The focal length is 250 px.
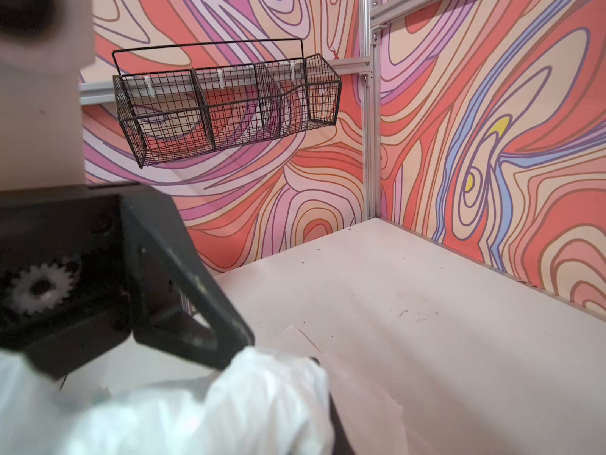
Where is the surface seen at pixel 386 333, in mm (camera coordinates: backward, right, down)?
(-377, 124, 146)

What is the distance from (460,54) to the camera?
1.557 ft

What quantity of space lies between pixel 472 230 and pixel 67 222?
2.046 ft

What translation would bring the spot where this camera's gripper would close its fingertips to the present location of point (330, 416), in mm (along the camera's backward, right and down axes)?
(29, 7, -4)

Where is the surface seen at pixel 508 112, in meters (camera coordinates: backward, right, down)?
(-0.433, 0.350, -0.182)

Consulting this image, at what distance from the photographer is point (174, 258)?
0.099 meters

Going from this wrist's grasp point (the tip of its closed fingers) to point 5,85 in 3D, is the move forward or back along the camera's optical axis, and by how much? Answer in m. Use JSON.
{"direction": "back", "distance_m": 0.019}

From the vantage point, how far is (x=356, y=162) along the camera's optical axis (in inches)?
28.36

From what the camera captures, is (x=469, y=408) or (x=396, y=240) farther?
(x=396, y=240)

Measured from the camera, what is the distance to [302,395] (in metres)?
0.073

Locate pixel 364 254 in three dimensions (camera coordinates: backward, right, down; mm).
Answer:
(-575, 139, 56)

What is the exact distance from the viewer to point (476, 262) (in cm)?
53.8

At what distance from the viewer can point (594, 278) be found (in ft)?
1.246

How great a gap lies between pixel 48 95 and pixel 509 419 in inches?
16.21

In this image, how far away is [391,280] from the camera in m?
0.484

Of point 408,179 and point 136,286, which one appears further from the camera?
point 408,179

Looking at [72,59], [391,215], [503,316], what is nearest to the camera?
[72,59]

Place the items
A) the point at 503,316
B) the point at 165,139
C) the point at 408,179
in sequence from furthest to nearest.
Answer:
the point at 408,179
the point at 165,139
the point at 503,316

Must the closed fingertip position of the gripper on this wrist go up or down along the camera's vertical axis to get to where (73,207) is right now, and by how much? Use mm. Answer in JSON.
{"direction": "up", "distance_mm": 58}

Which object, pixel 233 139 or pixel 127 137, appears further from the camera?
pixel 233 139

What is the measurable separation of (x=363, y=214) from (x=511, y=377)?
1.739 feet

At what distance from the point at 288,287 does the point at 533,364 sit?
14.53 inches

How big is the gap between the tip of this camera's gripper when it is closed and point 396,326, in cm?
33.6

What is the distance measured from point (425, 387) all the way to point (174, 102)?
0.591 metres

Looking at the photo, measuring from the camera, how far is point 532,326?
356mm

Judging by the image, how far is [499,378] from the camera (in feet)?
0.980

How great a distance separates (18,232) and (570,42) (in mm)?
585
